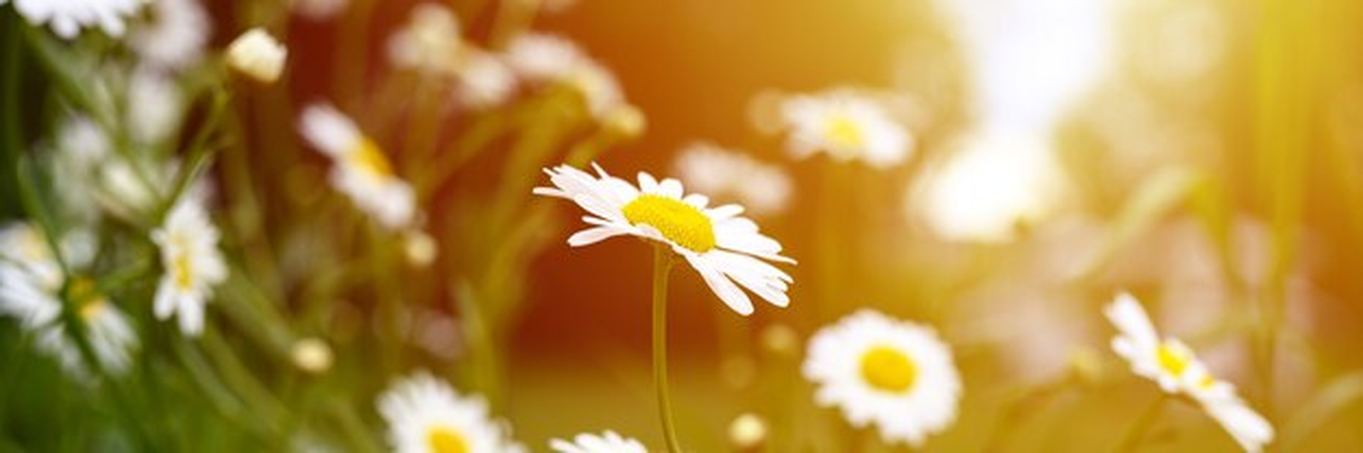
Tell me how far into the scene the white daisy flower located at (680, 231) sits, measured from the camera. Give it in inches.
16.0 in
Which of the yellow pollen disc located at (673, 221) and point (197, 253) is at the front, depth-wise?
The yellow pollen disc located at (673, 221)
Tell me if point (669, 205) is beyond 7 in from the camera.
Yep
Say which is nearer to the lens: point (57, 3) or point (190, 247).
Point (57, 3)
